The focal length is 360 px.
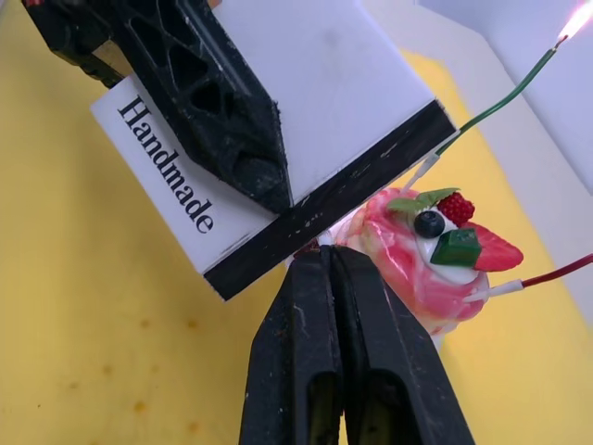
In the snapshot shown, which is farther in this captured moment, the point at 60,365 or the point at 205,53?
the point at 60,365

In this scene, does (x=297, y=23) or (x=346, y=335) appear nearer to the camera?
(x=346, y=335)

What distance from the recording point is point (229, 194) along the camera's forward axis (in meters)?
0.10

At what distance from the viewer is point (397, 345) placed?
0.06m

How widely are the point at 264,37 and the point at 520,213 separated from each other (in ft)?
1.32

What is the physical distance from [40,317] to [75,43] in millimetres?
123

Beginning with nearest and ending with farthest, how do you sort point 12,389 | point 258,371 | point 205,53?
point 258,371
point 205,53
point 12,389

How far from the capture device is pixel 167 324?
182 mm

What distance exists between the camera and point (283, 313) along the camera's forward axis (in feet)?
0.24

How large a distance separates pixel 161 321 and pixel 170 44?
13.6 cm

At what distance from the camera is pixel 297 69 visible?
0.334 feet

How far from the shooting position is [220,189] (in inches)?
4.07

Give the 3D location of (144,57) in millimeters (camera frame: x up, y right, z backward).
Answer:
(44, -42, -96)

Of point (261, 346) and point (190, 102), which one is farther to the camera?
point (190, 102)

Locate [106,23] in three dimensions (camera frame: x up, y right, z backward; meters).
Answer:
(0.053, -0.052, -0.097)

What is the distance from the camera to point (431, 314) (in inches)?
6.86

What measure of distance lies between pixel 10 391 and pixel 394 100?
0.18 m

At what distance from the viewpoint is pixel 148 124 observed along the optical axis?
105 millimetres

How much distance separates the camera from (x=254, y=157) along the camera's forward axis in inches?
3.87

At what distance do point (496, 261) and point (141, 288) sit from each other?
0.580 feet

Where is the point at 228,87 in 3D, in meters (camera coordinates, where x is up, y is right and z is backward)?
(0.035, -0.019, -0.095)

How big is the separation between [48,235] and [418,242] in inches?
7.21

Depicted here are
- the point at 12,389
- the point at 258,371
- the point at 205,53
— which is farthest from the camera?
the point at 12,389
